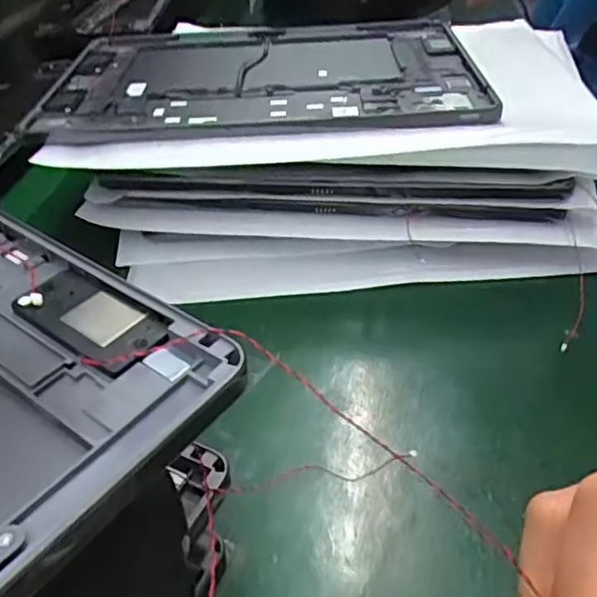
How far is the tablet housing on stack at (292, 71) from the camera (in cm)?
39.7
